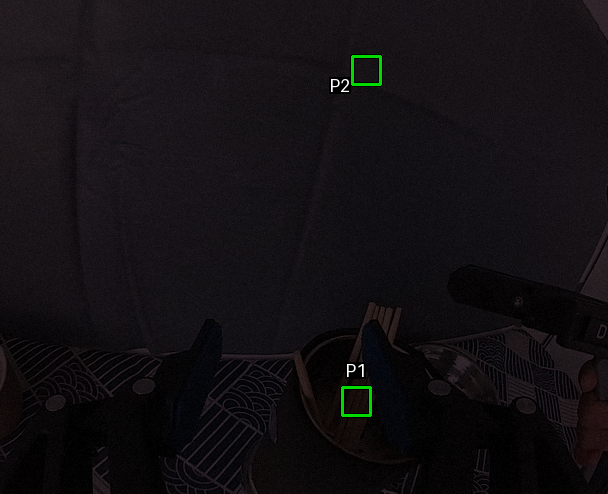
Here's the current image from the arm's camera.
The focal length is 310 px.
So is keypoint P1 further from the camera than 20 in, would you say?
Nope
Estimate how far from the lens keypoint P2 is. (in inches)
8 in
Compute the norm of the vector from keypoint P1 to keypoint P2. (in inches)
10 in
